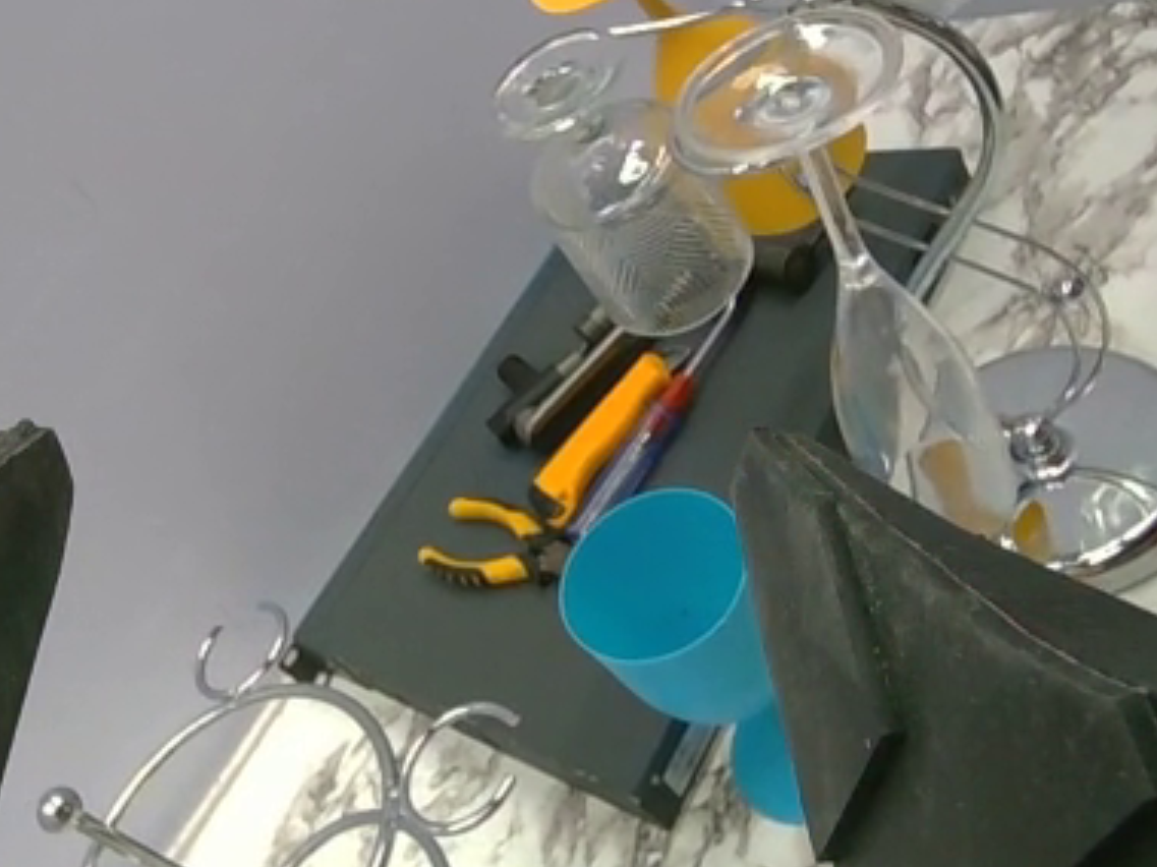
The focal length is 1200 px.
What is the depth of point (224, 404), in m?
0.78
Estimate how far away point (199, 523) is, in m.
0.78
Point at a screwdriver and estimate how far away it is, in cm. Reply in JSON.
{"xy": [657, 431], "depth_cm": 70.3}
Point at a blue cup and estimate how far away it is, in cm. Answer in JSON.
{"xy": [657, 599], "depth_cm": 53.6}
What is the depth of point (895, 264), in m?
0.70
